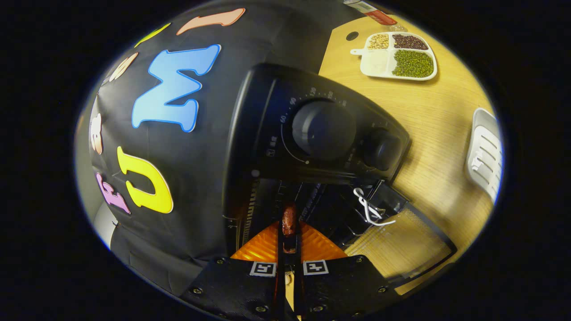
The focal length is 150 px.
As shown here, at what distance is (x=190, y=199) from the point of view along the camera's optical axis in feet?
1.375

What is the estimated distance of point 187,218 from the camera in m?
0.443

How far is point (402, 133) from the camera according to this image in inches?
4.37

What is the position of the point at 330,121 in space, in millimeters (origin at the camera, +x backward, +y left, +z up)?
(-69, -23, 25)

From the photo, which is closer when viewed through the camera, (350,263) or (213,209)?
(350,263)

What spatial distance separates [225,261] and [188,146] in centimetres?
41.7

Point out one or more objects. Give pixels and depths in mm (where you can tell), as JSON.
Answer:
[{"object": "reddish-brown sausage", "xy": [289, 219], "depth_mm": 119}, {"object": "bottle", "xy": [370, 11]}, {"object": "wooden table", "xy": [437, 120]}, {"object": "black electric oven", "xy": [268, 133], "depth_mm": 75}, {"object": "white ribbed tray", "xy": [484, 154]}]

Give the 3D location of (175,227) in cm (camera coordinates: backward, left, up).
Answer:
(-44.2, 51.2, -33.3)

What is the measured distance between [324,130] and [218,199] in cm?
48.9

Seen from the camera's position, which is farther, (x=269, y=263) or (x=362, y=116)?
(x=362, y=116)

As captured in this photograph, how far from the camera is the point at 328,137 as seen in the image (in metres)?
0.072

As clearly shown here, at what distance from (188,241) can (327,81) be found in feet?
2.774

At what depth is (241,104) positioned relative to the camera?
0.209ft

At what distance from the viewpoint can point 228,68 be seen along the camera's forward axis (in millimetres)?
285

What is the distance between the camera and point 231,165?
7.8 centimetres

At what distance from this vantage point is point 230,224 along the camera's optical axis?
3.87 inches

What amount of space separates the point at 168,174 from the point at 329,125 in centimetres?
52.6

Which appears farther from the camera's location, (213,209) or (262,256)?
(213,209)
